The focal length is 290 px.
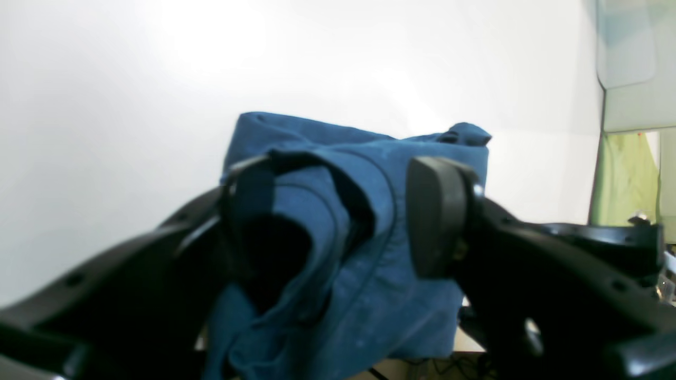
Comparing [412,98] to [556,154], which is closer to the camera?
[412,98]

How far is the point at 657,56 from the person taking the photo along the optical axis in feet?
1.771

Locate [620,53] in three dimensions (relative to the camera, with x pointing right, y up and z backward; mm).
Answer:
(575, 291, -583)

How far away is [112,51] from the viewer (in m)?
0.142

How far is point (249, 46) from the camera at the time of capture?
0.180 metres

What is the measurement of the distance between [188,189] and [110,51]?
0.252 ft

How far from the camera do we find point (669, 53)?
52.7cm

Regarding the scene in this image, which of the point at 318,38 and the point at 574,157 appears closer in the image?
the point at 318,38

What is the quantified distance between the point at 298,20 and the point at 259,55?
0.042 metres

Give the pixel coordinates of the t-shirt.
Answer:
(364, 253)

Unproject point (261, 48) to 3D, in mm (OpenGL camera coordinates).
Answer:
(-53, 93, -185)

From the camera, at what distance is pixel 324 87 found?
0.702 feet

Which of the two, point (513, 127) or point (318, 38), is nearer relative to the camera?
point (318, 38)

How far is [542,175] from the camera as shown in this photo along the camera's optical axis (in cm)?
42.9

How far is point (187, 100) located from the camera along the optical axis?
6.32 inches

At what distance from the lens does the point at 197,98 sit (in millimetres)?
164

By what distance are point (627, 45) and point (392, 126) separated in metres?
0.676

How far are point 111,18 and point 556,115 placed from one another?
55.7 cm
